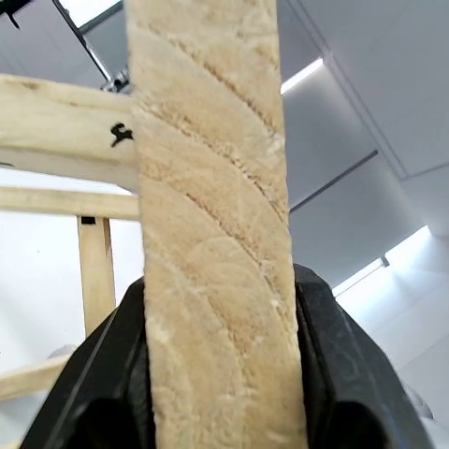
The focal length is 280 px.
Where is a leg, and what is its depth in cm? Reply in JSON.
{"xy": [30, 118], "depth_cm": 7.7}
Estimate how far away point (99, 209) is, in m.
0.152
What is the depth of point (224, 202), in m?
0.062
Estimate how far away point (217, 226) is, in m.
0.061
